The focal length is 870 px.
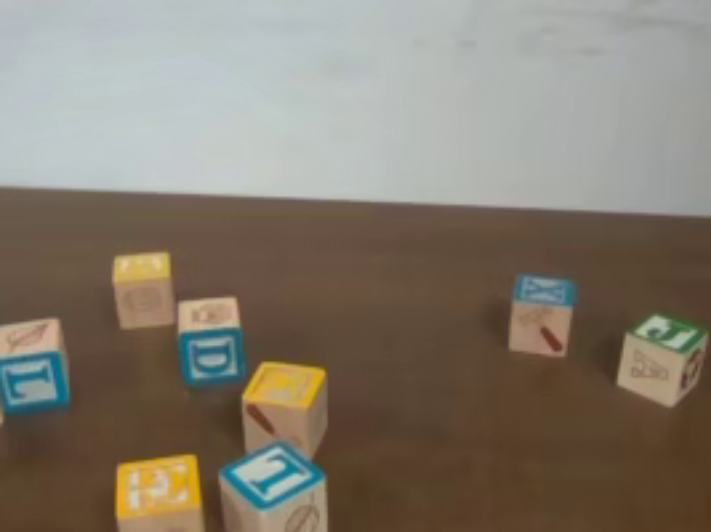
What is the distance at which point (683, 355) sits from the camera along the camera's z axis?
405mm

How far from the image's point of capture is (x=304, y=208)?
630mm

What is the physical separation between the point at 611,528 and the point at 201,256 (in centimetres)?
31.9

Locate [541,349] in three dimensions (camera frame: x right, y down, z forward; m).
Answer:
(0.099, 0.045, 0.457)

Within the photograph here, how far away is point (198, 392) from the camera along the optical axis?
428mm

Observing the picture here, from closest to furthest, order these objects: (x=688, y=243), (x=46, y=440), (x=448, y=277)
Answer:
(x=46, y=440)
(x=448, y=277)
(x=688, y=243)

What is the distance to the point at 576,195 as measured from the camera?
0.62 meters

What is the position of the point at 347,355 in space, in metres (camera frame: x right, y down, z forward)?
(-0.004, 0.048, 0.458)

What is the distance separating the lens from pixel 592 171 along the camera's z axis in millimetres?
614

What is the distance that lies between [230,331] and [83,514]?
0.11 metres

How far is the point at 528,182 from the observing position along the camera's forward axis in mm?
622

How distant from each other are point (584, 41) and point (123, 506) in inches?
16.62

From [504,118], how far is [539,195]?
64 mm

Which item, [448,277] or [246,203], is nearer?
[448,277]

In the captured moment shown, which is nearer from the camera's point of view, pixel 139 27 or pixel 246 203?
pixel 139 27

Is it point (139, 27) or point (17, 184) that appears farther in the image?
point (17, 184)

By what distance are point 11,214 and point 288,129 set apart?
0.21 meters

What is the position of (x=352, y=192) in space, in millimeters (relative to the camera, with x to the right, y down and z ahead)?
(-2, -54, 642)

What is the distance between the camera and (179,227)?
601 mm

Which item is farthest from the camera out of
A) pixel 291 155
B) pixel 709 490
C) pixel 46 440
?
pixel 291 155

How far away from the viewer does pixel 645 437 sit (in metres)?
0.40

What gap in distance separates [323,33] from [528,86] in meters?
0.14

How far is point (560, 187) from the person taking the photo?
2.040 feet
